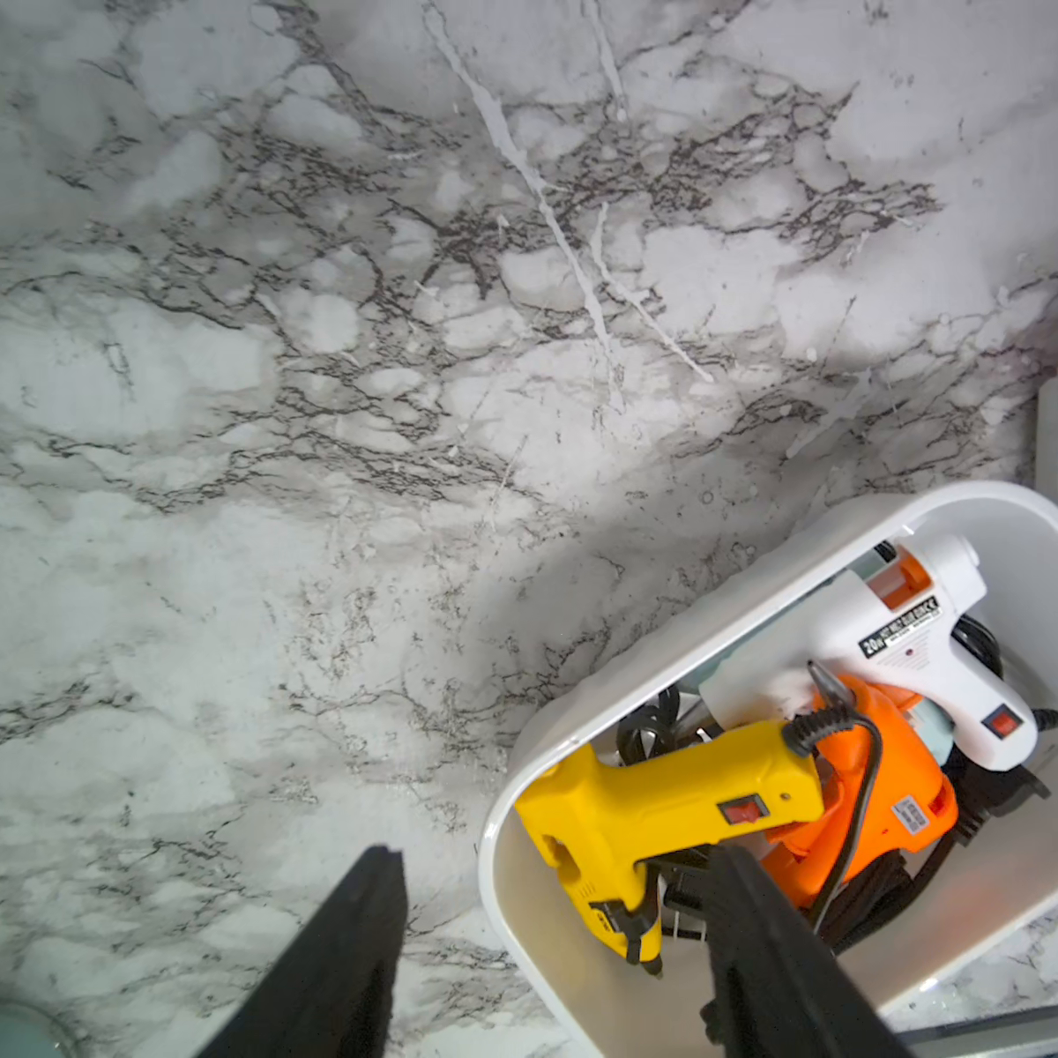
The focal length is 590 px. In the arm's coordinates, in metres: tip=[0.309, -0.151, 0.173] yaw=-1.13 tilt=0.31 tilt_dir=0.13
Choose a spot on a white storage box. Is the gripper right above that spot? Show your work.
White storage box: pixel (1041, 850)
Where the gripper would land: (511, 595)
Offset right in the picture ≈ 0.206 m
Offset up in the picture ≈ -0.090 m
Picture right, in the arm's axes = (cos(yaw), sin(yaw)) = (cos(-1.13), sin(-1.13)) = (0.427, -0.904)
Picture up, in the arm's axes = (-sin(yaw), cos(yaw)) = (0.904, 0.427)
Move = offset right × picture right + offset up × picture up = 0.206 × (0.427, -0.904) + (-0.090) × (0.904, 0.427) = (0.007, -0.225) m
Target = tip + move = (0.309, -0.151) + (0.007, -0.225) = (0.316, -0.376) m
Length of the move = √(0.007² + (-0.225)²) = 0.225 m
Lined up (within 0.02 m)? 0.225 ≥ 0.02, so no
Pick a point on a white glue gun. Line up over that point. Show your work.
White glue gun: pixel (871, 626)
Where the gripper would land: (511, 595)
Offset right in the picture ≈ 0.121 m
Offset up in the picture ≈ 0.003 m
Picture right, in the arm's axes = (cos(yaw), sin(yaw)) = (cos(-1.13), sin(-1.13)) = (0.427, -0.904)
Picture up, in the arm's axes = (-sin(yaw), cos(yaw)) = (0.904, 0.427)
Move = offset right × picture right + offset up × picture up = 0.121 × (0.427, -0.904) + 0.003 × (0.904, 0.427) = (0.054, -0.108) m
Target = tip + move = (0.309, -0.151) + (0.054, -0.108) = (0.363, -0.259) m
Length of the move = √(0.054² + (-0.108)²) = 0.121 m
Lined up before the move (within 0.02 m)? 0.121 ≥ 0.02, so no
